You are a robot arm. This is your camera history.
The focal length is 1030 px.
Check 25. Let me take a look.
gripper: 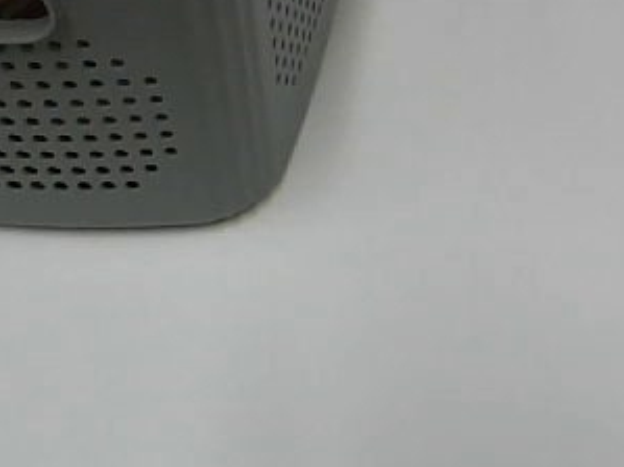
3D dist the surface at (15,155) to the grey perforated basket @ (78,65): 6.4cm
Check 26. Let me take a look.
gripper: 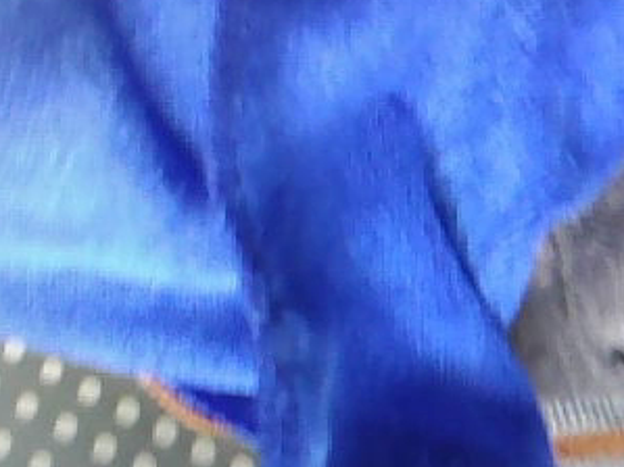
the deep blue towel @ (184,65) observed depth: 14.3cm
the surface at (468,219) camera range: 16.4cm
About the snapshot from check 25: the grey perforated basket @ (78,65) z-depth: 37.8cm
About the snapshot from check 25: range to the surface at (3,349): 42.9cm
